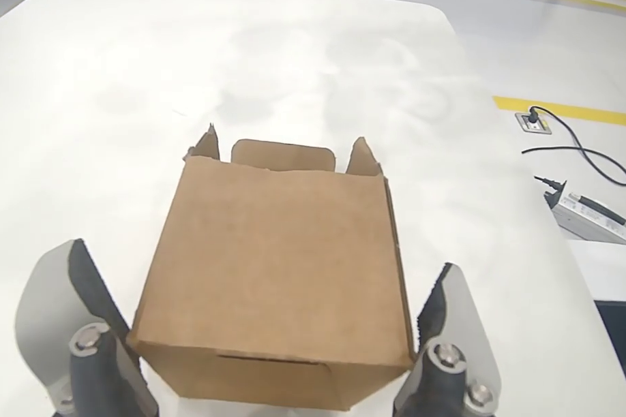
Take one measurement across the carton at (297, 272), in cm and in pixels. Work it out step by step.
Real size: about 8.2 cm
Endpoints: (150, 267), (403, 276)
Size in the image = sqrt((403 - 150)^2 + (276 - 267)^2) = 253 px
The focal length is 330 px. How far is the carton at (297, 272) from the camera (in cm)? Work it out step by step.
Distance from the camera = focal length * real size / size in the image = 330 * 8.2 / 253 = 10.7 cm
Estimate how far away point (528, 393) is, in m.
0.162
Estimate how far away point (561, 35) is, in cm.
181.9
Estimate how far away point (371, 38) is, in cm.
38.9
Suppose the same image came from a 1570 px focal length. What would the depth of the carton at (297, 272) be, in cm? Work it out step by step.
Distance from the camera = focal length * real size / size in the image = 1570 * 8.2 / 253 = 50.9 cm
